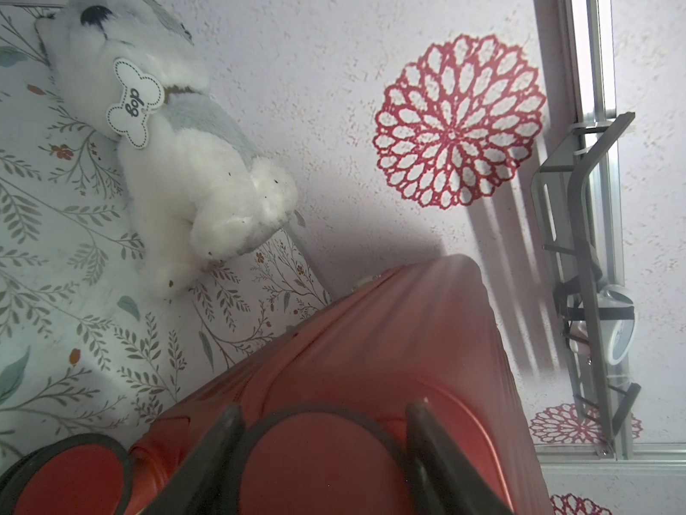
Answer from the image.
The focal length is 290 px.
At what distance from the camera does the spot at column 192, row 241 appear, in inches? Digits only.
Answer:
8.3
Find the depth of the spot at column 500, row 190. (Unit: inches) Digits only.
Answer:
16.4
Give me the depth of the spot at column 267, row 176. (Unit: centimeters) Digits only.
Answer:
25.7
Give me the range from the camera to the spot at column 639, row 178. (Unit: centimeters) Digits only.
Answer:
36.7
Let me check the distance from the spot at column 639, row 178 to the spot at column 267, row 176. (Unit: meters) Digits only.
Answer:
0.448
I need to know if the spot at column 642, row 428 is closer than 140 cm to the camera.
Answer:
Yes.
